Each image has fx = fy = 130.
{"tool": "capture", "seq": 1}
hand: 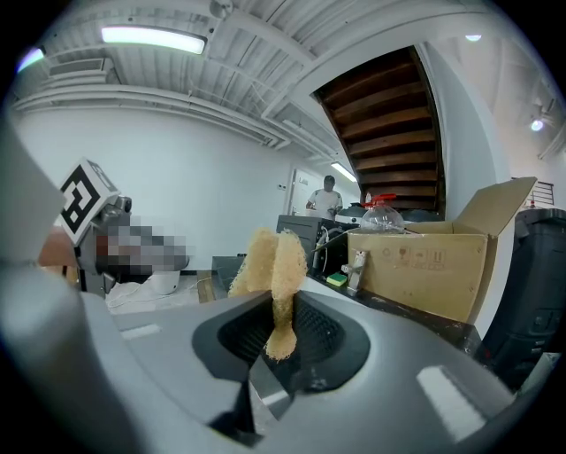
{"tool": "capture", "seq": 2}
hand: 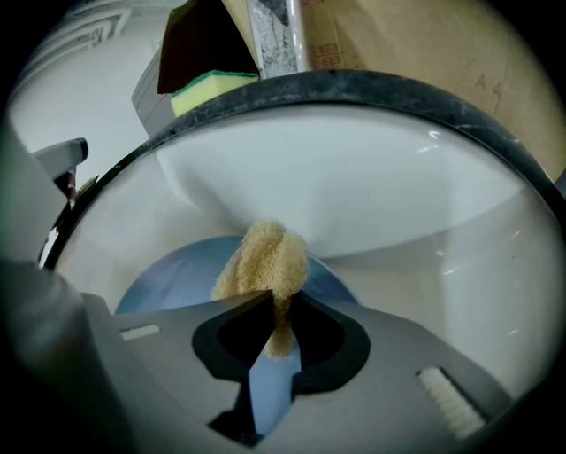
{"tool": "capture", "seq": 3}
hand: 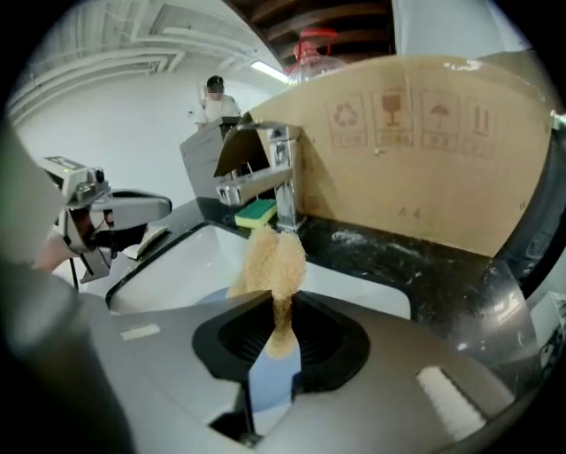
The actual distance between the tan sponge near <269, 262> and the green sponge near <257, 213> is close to 0.18 meters.
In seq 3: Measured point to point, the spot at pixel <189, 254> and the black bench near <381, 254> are 0.40 meters apart.
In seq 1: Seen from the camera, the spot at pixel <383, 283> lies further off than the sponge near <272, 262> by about 0.32 meters.
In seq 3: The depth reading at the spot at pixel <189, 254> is 0.29 meters.
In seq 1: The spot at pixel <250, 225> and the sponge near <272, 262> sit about 2.47 meters from each other.
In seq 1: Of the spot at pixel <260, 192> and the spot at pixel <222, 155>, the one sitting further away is the spot at pixel <260, 192>.
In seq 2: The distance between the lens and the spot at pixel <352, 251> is 0.10 meters.
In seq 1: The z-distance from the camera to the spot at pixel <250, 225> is 2.49 meters.
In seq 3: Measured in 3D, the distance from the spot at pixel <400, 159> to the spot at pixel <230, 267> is 0.41 meters.
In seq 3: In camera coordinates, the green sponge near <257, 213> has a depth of 0.27 meters.
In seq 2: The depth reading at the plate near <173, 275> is 0.12 meters.
